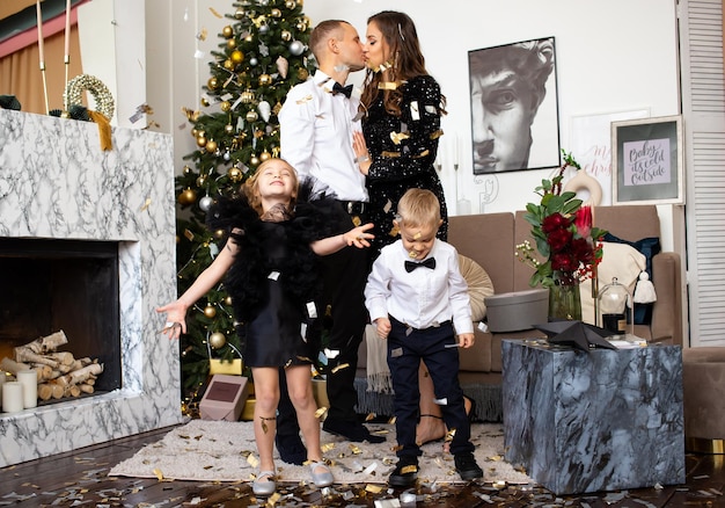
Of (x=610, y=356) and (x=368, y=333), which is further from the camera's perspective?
(x=368, y=333)

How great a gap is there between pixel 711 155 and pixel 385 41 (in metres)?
2.25

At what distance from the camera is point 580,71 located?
455cm

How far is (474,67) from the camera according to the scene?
4844 mm

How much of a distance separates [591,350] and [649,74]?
2.50 metres

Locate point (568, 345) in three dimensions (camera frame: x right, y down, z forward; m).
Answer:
(0.65, 0.29, 2.49)

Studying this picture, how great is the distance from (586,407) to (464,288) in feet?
1.98

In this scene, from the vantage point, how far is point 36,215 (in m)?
3.25

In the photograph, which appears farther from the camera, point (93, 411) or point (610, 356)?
point (93, 411)

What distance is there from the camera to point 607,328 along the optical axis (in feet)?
8.86

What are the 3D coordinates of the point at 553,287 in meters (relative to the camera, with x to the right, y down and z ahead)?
(0.66, 0.11, 2.71)

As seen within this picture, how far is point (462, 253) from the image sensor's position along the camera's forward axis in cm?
428

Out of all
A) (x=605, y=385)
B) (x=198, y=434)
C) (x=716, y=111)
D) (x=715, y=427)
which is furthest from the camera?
(x=716, y=111)

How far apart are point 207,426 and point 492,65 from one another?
2.71 meters

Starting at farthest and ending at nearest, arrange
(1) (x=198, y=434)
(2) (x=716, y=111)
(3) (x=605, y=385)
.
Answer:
(2) (x=716, y=111) > (1) (x=198, y=434) > (3) (x=605, y=385)

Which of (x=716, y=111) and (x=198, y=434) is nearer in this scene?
(x=198, y=434)

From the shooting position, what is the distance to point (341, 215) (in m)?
2.88

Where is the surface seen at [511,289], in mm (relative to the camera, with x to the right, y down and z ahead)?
(781, 185, 4117)

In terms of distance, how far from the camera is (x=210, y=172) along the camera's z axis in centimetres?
454

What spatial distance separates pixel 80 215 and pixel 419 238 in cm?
165

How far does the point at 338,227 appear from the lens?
2863 mm

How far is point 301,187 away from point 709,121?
2.69m

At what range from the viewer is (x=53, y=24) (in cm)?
430
